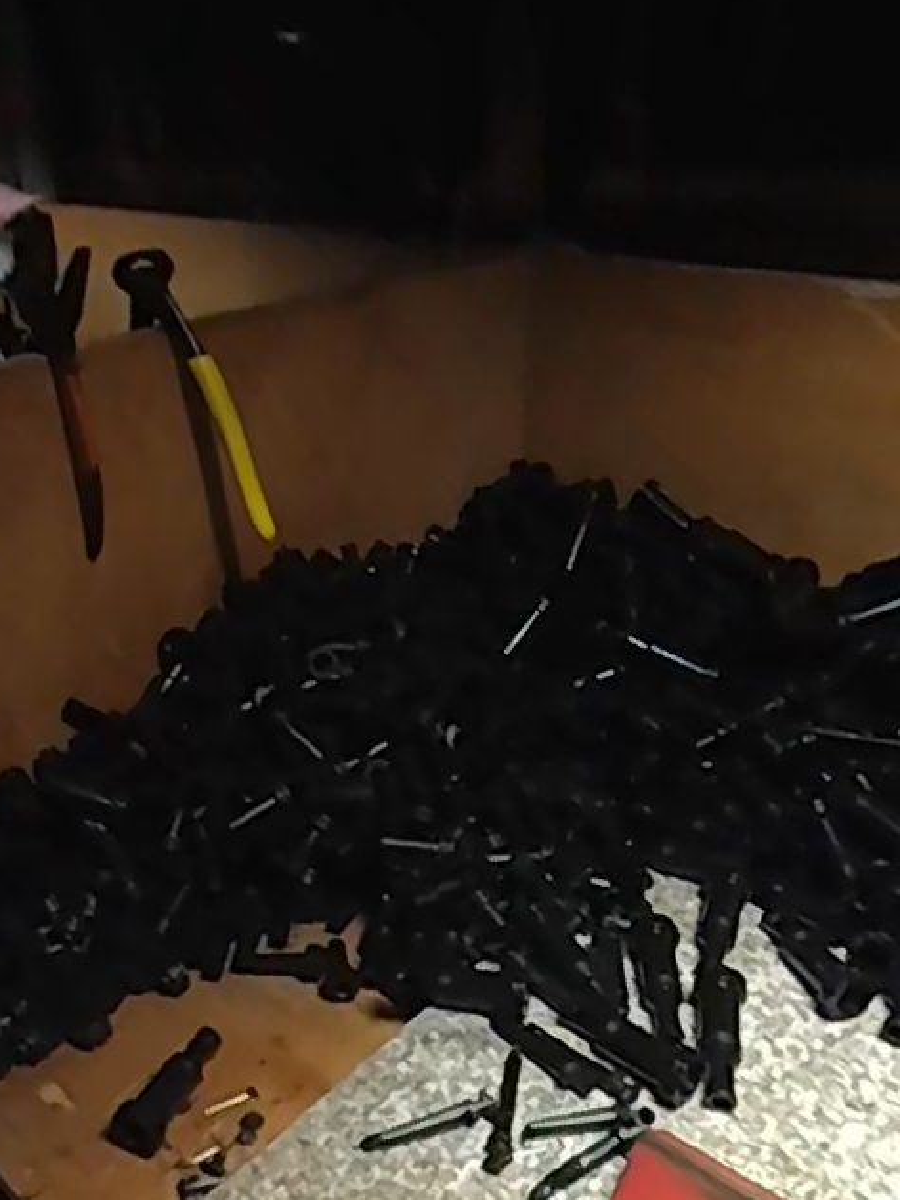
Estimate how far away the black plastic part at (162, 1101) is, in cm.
50.5
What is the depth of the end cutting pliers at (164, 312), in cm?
60.1
